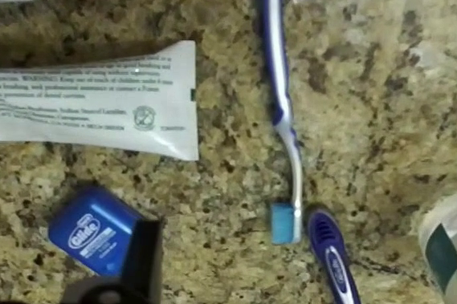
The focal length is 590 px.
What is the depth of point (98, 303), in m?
0.113
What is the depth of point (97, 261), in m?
0.312
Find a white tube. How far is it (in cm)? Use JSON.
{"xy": [116, 103], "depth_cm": 25.2}
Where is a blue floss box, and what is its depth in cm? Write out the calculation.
Location: (91, 225)
Endpoints: (76, 259), (118, 198)
Apparent size = √((118 − 76)² + (259 − 198)²) = 74 px
True size ≈ 4.0 cm
Depth = focal length × true size / apparent size = 590 × 4.0 / 74 = 31.9 cm
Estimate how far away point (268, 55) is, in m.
0.266
